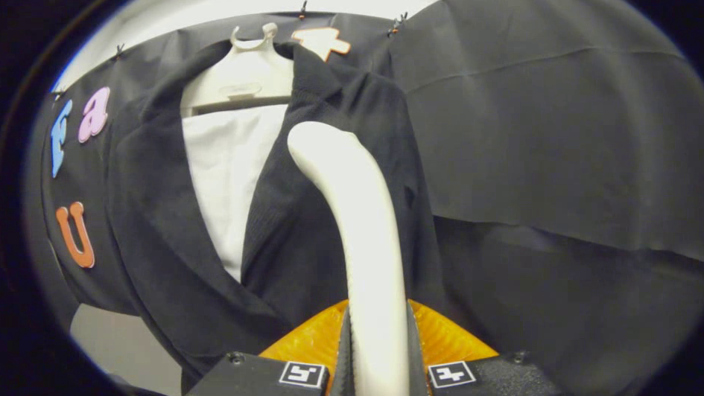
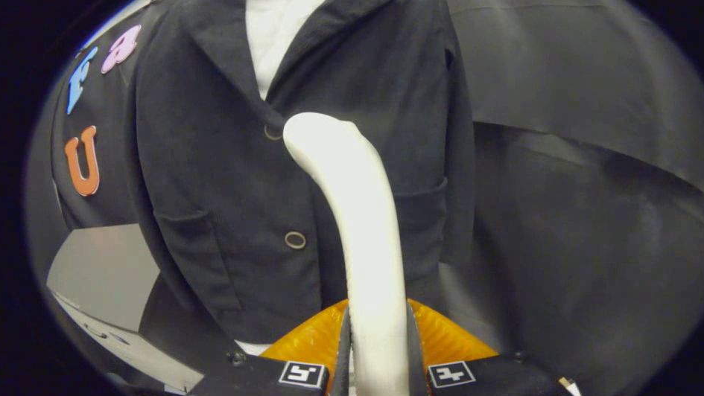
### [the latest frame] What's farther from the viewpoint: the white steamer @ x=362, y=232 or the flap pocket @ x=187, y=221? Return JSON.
{"estimate": "flap pocket"}

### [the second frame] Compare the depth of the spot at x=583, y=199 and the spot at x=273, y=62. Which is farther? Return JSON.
{"estimate": "spot at x=583, y=199"}

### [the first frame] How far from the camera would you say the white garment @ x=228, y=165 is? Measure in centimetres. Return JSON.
{"estimate_cm": 20.8}

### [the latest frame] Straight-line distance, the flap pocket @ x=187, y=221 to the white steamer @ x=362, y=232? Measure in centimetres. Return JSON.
{"estimate_cm": 19.4}

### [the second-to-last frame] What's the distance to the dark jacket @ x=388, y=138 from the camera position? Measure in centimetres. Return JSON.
{"estimate_cm": 25.2}

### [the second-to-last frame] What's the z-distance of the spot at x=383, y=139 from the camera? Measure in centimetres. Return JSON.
{"estimate_cm": 24.9}

